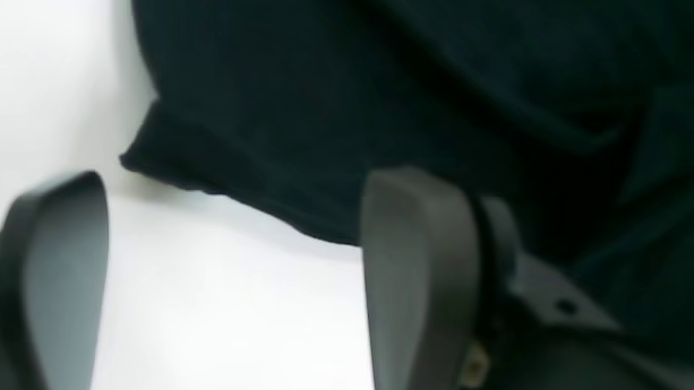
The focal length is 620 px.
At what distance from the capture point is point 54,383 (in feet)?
0.278

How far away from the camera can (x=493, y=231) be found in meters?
0.087

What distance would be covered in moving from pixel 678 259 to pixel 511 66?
0.246 ft

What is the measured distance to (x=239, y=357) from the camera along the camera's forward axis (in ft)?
0.542

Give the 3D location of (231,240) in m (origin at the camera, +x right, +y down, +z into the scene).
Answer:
(-0.033, 0.013, 0.169)

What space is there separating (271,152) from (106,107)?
4.7 centimetres

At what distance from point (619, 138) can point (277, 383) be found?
0.381ft

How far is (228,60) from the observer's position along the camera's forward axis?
0.172 metres

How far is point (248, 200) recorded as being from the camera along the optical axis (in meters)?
0.165

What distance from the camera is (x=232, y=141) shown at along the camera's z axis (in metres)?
0.164

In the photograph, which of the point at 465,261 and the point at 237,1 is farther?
the point at 237,1

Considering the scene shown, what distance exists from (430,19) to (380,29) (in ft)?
0.049

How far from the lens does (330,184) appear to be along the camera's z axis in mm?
175

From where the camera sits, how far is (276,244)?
0.172m

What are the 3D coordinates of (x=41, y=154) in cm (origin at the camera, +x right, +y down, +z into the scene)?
(-8.2, -1.1, 15.6)

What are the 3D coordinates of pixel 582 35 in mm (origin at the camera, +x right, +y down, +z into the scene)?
(69, -47, 203)

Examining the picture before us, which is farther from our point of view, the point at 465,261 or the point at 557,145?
the point at 557,145

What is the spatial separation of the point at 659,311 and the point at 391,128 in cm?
9.7

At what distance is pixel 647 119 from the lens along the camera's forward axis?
0.597ft

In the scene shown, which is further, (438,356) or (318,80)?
(318,80)

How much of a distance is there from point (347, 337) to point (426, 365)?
90 millimetres
